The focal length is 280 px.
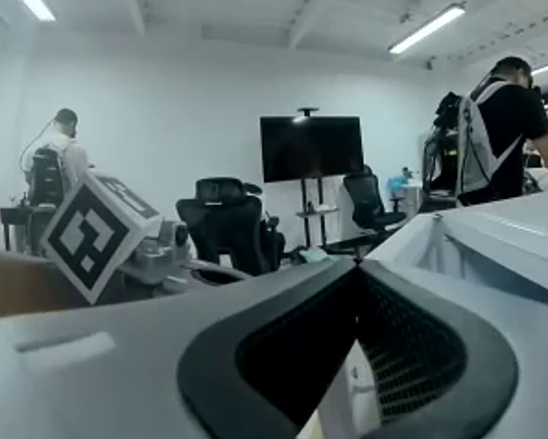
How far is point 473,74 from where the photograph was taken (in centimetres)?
393.6

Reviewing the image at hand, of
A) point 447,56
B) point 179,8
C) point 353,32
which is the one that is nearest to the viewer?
point 179,8

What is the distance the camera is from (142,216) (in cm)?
23.2

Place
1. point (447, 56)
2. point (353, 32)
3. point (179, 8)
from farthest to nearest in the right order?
point (447, 56) > point (353, 32) > point (179, 8)

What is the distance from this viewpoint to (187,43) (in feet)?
10.272

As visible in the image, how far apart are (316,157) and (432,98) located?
8.605ft

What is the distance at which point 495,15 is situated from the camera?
221.9 cm

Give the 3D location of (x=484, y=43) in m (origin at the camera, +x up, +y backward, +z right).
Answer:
(2.776, -3.031, 3.348)

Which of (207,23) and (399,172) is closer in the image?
(207,23)

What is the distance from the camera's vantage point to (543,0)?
1637mm

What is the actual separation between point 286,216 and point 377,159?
1589mm

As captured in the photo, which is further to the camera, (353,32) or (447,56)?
(447,56)

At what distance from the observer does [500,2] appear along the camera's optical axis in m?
1.752

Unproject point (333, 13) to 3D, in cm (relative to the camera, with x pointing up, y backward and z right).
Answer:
(245.6, -272.2, 58.4)

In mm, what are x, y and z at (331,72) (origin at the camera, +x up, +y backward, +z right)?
(2051, -3522, 730)

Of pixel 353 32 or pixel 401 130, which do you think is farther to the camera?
pixel 401 130

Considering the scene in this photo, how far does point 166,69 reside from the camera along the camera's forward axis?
3149 mm

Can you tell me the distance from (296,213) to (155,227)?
3235mm

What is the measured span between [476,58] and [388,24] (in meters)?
2.048

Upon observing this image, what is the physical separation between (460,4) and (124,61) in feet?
12.645

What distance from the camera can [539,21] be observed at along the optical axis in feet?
6.816

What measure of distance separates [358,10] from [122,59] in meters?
2.963

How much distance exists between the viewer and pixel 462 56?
361.0 cm
